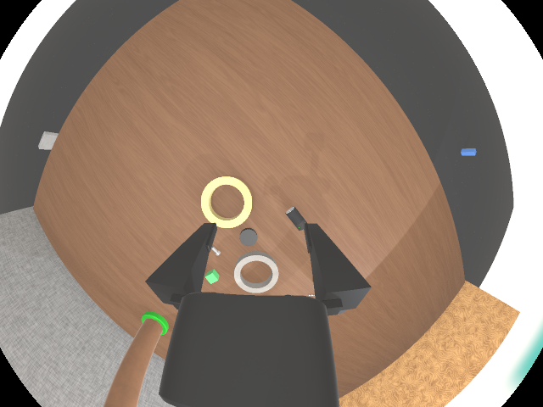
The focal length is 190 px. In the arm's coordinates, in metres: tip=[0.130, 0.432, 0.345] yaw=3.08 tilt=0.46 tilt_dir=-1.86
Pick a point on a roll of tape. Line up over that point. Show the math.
Roll of tape: pixel (214, 214)
Going straight down, the gripper lands at: (254, 193)
Error right in the picture ≈ -0.086 m
Error up in the picture ≈ -0.043 m
Picture right, in the arm's axes = (cos(yaw), sin(yaw)) = (cos(3.08), sin(3.08)) = (-0.998, 0.062)
Picture up, in the arm's axes = (-sin(yaw), cos(yaw)) = (-0.062, -0.998)
Move = error right × picture right + error up × picture up = -0.086 × (-0.998, 0.062) + (-0.043) × (-0.062, -0.998) = (0.088, 0.038) m
New position = tip + move = (0.130, 0.432) + (0.088, 0.038) = (0.218, 0.470) m
Length of the move = √(0.088² + 0.038²) = 0.096 m
Lined up before the move (within 0.02 m)? 0.096 ≥ 0.02, so no
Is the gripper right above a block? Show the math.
Block: pixel (212, 275)
Going straight down, the gripper lands at: (254, 193)
Error right in the picture ≈ -0.103 m
Error up in the picture ≈ -0.190 m
Picture right, in the arm's axes = (cos(yaw), sin(yaw)) = (cos(3.08), sin(3.08)) = (-0.998, 0.062)
Picture up, in the arm's axes = (-sin(yaw), cos(yaw)) = (-0.062, -0.998)
Move = error right × picture right + error up × picture up = -0.103 × (-0.998, 0.062) + (-0.190) × (-0.062, -0.998) = (0.115, 0.183) m
New position = tip + move = (0.130, 0.432) + (0.115, 0.183) = (0.245, 0.615) m
Length of the move = √(0.115² + 0.183²) = 0.216 m
Lined up (within 0.02 m)? 0.216 ≥ 0.02, so no
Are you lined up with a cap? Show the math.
Cap: pixel (248, 236)
Going straight down, the gripper lands at: (254, 193)
Error right in the picture ≈ -0.015 m
Error up in the picture ≈ -0.095 m
Picture right, in the arm's axes = (cos(yaw), sin(yaw)) = (cos(3.08), sin(3.08)) = (-0.998, 0.062)
Picture up, in the arm's axes = (-sin(yaw), cos(yaw)) = (-0.062, -0.998)
Move = error right × picture right + error up × picture up = -0.015 × (-0.998, 0.062) + (-0.095) × (-0.062, -0.998) = (0.021, 0.094) m
New position = tip + move = (0.130, 0.432) + (0.021, 0.094) = (0.151, 0.526) m
Length of the move = √(0.021² + 0.094²) = 0.096 m
Lined up (within 0.02 m)? 0.096 ≥ 0.02, so no
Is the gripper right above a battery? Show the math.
Battery: pixel (296, 218)
Going straight down, the gripper lands at: (254, 193)
Error right in the picture ≈ 0.089 m
Error up in the picture ≈ -0.052 m
Picture right, in the arm's axes = (cos(yaw), sin(yaw)) = (cos(3.08), sin(3.08)) = (-0.998, 0.062)
Picture up, in the arm's axes = (-sin(yaw), cos(yaw)) = (-0.062, -0.998)
Move = error right × picture right + error up × picture up = 0.089 × (-0.998, 0.062) + (-0.052) × (-0.062, -0.998) = (-0.086, 0.057) m
New position = tip + move = (0.130, 0.432) + (-0.086, 0.057) = (0.044, 0.489) m
Length of the move = √((-0.086)² + 0.057²) = 0.103 m
Lined up (within 0.02 m)? 0.103 ≥ 0.02, so no
